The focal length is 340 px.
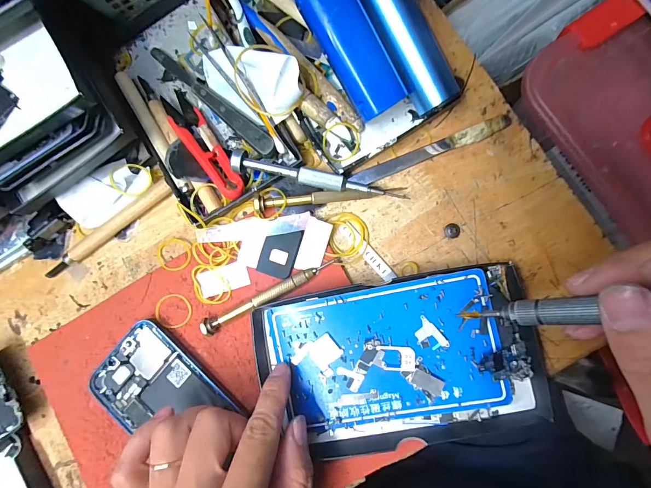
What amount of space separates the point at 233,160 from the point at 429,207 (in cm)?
14.4

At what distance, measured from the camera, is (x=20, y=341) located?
27.8 centimetres

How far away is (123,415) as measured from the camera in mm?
255

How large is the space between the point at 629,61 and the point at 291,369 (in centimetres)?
35.7

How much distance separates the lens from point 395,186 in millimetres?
254

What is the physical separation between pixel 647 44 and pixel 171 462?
0.447 meters

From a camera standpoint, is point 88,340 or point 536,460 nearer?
point 88,340

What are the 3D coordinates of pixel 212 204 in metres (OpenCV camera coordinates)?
(-0.086, -0.030, 0.258)

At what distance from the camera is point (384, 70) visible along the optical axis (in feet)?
0.729

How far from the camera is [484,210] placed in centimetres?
24.5

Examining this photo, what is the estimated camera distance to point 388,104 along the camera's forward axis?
226 millimetres

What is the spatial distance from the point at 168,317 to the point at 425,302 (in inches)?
7.53

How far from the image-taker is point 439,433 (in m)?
0.228

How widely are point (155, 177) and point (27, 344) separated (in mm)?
173

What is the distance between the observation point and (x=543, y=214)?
239 mm

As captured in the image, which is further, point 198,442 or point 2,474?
point 2,474

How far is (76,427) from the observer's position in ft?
0.864

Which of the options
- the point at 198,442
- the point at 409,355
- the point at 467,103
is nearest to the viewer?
the point at 198,442

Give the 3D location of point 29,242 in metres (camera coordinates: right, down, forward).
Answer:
(-0.230, -0.001, 0.264)

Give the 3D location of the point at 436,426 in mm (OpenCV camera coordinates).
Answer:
(75, 123, 229)

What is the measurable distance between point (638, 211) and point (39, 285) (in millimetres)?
475

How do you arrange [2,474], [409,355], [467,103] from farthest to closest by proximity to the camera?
[2,474] > [467,103] > [409,355]
